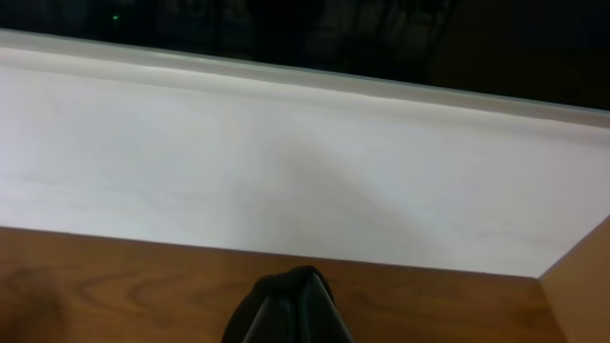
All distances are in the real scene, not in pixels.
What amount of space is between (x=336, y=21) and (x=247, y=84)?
0.143 m

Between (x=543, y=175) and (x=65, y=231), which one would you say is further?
(x=65, y=231)

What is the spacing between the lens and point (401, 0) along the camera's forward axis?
0.483 m

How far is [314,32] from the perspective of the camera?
505 mm

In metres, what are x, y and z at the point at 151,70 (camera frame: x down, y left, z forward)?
(-0.130, 0.196, 0.481)

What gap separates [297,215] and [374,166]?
165 mm

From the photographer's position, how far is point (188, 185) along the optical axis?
62.1cm

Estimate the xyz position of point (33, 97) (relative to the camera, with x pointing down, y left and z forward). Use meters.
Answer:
(-0.101, 0.368, 0.502)

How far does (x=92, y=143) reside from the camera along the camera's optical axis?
55.7cm

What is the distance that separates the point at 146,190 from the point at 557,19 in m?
0.649

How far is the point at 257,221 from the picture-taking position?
0.685 meters

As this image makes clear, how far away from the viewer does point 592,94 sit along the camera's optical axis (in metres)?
0.580

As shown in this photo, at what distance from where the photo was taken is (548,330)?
73.5cm

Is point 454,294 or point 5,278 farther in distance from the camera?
point 454,294

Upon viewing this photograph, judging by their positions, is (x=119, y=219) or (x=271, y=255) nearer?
(x=119, y=219)

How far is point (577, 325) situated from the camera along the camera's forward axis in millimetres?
707

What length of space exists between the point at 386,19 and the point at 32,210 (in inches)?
26.32

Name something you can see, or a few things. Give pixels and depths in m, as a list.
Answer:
- white wall [273,178]: 0.611 m
